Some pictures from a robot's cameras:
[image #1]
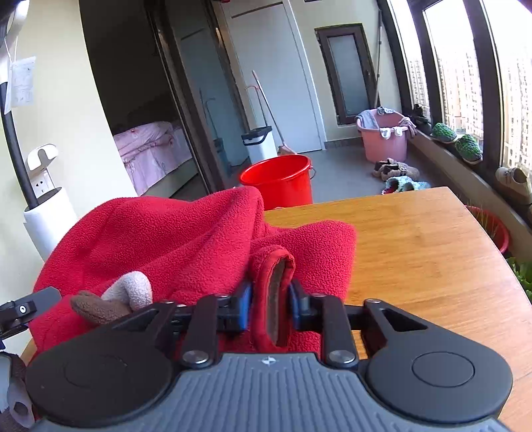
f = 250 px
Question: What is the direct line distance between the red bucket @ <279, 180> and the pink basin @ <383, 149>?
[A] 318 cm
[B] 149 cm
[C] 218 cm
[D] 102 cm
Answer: D

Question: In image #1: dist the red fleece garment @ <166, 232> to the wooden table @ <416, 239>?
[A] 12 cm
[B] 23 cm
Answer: B

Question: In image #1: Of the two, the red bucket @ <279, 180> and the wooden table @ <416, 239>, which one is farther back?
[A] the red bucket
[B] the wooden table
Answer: A

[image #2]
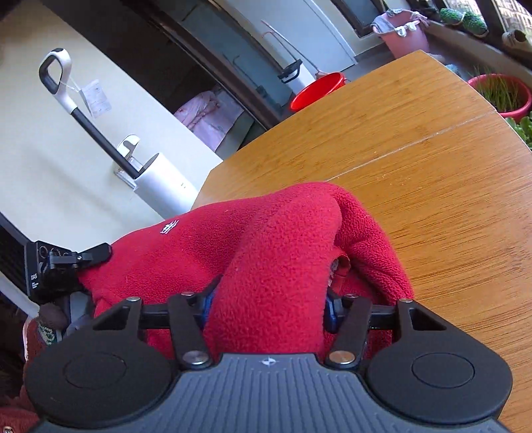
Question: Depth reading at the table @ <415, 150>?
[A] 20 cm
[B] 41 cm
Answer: A

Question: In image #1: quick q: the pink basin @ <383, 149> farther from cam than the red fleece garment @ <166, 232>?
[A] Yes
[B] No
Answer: A

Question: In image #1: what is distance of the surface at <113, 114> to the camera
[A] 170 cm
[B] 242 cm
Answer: A

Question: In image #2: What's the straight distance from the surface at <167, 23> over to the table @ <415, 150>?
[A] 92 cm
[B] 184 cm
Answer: B

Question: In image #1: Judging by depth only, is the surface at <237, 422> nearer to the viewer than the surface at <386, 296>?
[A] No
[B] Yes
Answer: B

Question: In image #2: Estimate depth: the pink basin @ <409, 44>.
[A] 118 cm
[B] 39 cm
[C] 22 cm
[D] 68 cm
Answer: A

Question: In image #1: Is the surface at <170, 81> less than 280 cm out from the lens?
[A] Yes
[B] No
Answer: A

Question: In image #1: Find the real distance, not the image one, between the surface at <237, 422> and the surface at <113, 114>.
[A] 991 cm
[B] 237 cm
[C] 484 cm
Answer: B

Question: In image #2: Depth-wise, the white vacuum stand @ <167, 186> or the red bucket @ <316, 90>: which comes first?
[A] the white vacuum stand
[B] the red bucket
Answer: A

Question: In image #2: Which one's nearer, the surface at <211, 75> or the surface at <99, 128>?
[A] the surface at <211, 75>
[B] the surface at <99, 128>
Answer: B

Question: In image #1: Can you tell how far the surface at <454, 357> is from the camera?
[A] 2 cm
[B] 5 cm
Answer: B

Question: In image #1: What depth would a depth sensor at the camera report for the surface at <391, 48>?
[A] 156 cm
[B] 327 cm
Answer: A

